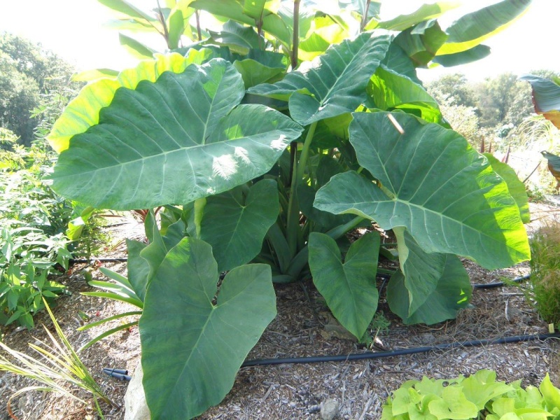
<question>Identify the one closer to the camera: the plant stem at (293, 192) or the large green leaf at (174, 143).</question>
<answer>The large green leaf</answer>
